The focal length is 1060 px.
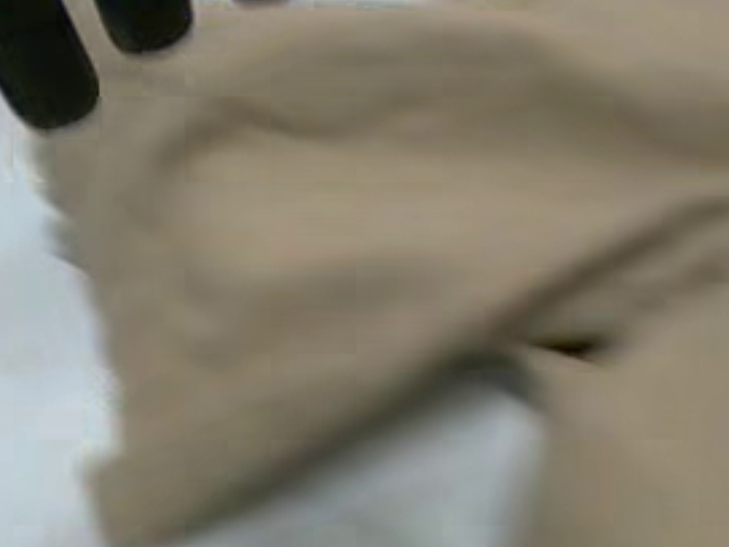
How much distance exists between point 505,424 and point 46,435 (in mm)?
150

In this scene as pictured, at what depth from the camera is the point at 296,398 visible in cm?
27.5

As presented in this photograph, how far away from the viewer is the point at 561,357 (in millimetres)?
250

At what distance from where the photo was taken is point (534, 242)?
0.913ft

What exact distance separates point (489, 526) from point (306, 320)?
8.7 centimetres

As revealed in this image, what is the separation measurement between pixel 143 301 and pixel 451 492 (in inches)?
5.61

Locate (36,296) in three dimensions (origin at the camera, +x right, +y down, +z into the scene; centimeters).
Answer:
(-12.2, 0.9, 40.5)

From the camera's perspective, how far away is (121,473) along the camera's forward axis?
0.951 ft

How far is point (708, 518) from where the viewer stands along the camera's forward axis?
0.653ft

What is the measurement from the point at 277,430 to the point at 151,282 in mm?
94

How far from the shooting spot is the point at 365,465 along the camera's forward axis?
260 mm

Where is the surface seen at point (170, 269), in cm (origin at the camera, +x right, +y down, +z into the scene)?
(-6.1, -0.1, 34.2)

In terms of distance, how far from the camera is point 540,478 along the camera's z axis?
0.743 feet

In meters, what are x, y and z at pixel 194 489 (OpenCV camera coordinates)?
(-0.044, 0.056, 0.274)

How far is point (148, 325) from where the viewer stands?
1.094ft

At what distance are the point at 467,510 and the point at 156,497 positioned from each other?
89 mm

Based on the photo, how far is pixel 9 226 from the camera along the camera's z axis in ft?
1.553
